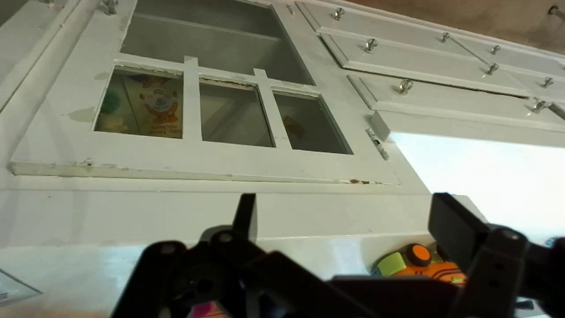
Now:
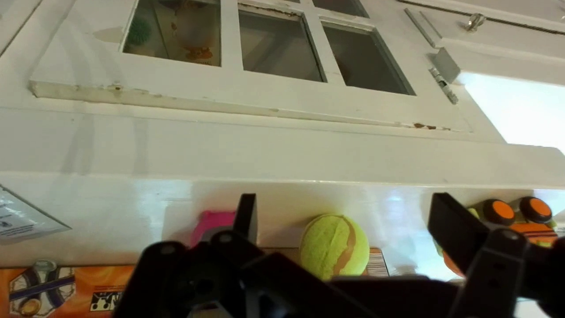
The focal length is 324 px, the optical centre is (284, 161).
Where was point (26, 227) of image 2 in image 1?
[1, 295]
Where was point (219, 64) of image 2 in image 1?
[180, 136]
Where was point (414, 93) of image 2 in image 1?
[351, 152]
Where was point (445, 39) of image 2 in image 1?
[380, 102]
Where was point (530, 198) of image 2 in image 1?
hidden
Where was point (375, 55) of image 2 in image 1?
[320, 118]
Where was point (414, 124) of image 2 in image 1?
[350, 180]
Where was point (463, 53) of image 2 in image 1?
[393, 115]
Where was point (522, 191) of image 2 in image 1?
hidden
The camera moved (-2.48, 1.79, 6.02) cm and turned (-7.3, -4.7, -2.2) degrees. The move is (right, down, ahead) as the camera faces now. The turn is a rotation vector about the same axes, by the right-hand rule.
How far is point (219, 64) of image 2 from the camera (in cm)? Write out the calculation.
In image 1: (180, 136)
Lens distortion: small
Corrected for the turn = (180, 136) rotated by (7.3, 4.7, 2.2) degrees = (209, 91)
Parallax in y = 91 - 64 = 27 px
Pixels from centre = 91 - 161 = -70 px
Depth = (focal length * move down - pixels from centre * move ahead) / parallax = (324 * 1.79 - (-70) * 6.02) / 27 = (579.96 - (-421.4)) / 27 = 1001.36 / 27 = 37.1 cm
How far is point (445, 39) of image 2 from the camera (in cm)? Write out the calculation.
In image 1: (380, 102)
Lens distortion: small
Corrected for the turn = (380, 102) rotated by (7.3, 4.7, 2.2) degrees = (417, 60)
Parallax in x = 417 - 445 = -28 px
Pixels from centre = 417 - 284 = 133 px
Depth = (focal length * move right - pixels from centre * move ahead) / parallax = (324 * (-2.48) - 133 * 6.02) / (-28) = (-803.52 - 800.66) / (-28) = -1604.18 / (-28) = 57.3 cm
